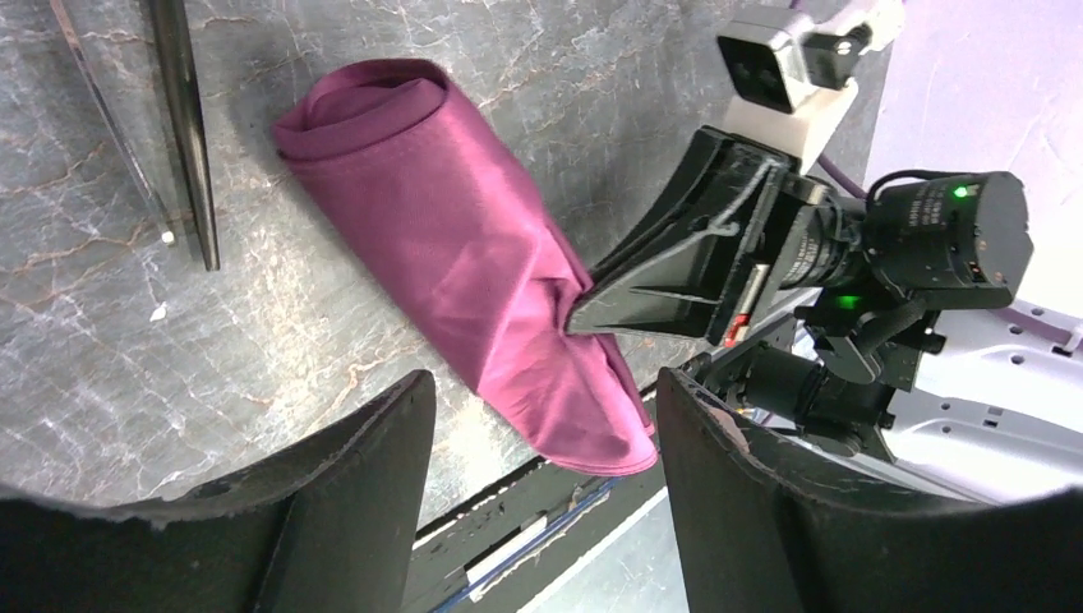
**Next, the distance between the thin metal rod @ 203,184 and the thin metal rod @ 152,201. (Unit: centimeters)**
Approximately 1.6 centimetres.

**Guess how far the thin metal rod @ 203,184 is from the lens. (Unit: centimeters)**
Approximately 18.2 centimetres.

